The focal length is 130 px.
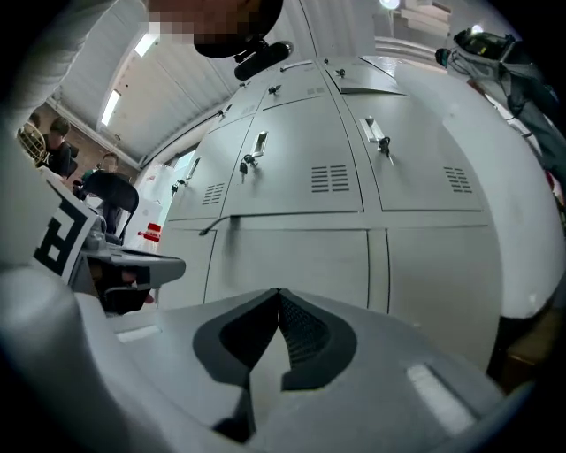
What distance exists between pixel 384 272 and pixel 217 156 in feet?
1.71

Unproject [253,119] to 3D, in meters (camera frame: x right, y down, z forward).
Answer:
(-0.103, -0.383, 0.409)

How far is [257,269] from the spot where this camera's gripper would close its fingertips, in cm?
12.3

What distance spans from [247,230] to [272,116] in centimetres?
39.0

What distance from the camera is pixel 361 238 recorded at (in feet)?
0.60

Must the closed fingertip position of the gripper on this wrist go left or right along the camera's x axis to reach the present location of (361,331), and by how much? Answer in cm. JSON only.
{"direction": "right", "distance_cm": 4.4}

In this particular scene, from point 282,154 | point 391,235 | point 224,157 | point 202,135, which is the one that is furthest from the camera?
point 202,135

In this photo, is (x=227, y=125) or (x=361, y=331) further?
(x=227, y=125)

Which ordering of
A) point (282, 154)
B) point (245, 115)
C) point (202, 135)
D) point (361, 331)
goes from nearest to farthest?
1. point (361, 331)
2. point (282, 154)
3. point (245, 115)
4. point (202, 135)

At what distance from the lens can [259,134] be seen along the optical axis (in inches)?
13.90

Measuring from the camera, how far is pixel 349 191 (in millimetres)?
213

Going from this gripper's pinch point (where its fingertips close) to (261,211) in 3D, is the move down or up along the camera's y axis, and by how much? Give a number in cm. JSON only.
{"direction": "up", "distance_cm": 7.6}

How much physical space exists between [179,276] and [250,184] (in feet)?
0.75

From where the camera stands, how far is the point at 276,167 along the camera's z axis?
11.20 inches

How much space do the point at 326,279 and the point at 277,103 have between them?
1.926ft

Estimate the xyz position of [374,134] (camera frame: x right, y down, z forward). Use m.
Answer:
(0.210, -0.203, 0.232)

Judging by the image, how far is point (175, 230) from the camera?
0.34m

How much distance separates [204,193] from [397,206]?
17.61 inches

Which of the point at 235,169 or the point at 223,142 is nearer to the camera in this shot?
the point at 235,169

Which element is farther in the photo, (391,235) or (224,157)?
(224,157)

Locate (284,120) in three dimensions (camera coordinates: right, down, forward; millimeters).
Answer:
(8, -310, 343)

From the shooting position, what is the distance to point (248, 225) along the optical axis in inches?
10.15

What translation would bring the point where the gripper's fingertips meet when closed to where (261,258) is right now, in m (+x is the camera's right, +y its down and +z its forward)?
(-0.028, 0.008, 0.120)

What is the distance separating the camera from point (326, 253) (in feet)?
0.64

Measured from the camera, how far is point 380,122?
236 millimetres

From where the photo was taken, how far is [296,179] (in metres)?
0.26

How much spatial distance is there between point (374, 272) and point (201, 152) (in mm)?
653
